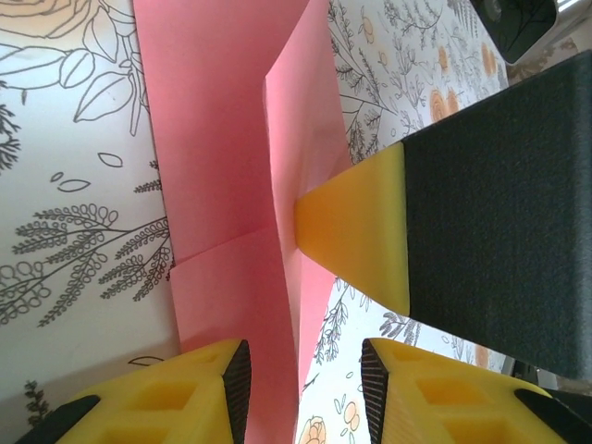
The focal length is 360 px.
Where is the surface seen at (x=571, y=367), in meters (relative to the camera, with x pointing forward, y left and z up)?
(0.065, -0.049, -0.026)

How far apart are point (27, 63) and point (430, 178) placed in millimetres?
84

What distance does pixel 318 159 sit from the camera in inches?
5.73

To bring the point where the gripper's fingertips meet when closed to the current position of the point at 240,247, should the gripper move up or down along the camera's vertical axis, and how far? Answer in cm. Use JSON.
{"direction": "up", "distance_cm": 2.7}

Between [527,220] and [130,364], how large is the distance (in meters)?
0.09

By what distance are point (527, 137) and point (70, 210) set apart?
9.1cm

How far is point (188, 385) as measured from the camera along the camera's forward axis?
0.228 ft

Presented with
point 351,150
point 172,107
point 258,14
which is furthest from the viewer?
point 351,150

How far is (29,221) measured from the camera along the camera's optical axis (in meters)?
0.07

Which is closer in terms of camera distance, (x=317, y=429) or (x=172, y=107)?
(x=172, y=107)

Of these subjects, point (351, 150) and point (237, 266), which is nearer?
point (237, 266)

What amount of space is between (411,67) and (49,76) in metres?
0.21

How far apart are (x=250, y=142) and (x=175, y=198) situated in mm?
34

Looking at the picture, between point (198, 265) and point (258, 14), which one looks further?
point (258, 14)

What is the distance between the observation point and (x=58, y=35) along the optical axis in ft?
0.25

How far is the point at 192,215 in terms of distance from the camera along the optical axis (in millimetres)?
99

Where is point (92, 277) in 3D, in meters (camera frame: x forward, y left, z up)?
(0.078, 0.045, -0.012)

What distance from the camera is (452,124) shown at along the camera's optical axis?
0.07 meters

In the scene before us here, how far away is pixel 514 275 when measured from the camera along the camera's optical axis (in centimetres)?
6.6

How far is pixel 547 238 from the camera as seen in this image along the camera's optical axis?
0.06 m

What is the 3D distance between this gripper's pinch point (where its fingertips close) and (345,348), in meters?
0.06

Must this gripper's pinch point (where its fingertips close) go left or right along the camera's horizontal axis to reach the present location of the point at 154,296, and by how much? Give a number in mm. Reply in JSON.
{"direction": "left", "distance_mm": 38}

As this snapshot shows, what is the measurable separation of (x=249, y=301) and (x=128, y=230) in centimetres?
4.2

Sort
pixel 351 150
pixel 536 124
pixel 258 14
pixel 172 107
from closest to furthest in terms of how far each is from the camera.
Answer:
pixel 536 124
pixel 172 107
pixel 258 14
pixel 351 150

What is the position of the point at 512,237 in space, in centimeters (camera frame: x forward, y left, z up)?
(6.6, -3.9, -0.3)

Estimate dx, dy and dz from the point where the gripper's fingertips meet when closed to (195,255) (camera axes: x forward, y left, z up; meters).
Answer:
(0.005, 0.030, 0.025)

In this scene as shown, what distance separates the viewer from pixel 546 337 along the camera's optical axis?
6.5 centimetres
